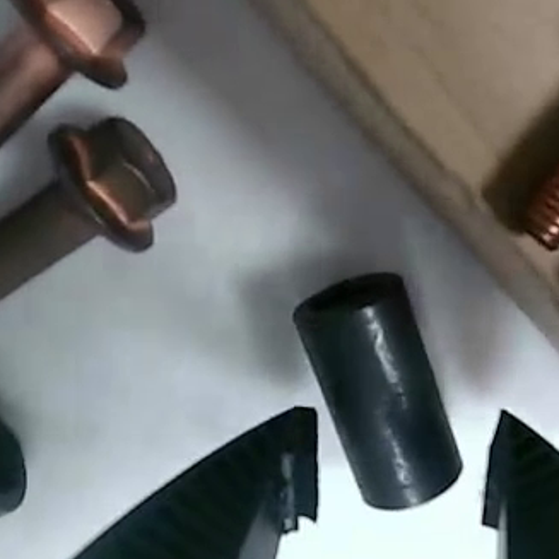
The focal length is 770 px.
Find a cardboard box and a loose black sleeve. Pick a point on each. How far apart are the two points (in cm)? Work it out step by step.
Cardboard box: at (486, 33), depth ~ 11.7 cm
Loose black sleeve: at (376, 378), depth ~ 11.9 cm
Difference across the image ~ 5.5 cm
Depth difference = 11.9 - 11.7 = 0.2 cm
Distance = sqrt(difference across the image**2 + depth difference**2) = sqrt(5.5**2 + 0.2**2) = 5.5 cm
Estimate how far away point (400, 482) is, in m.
0.12
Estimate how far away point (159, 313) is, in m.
0.13
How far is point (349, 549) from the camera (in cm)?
14.3
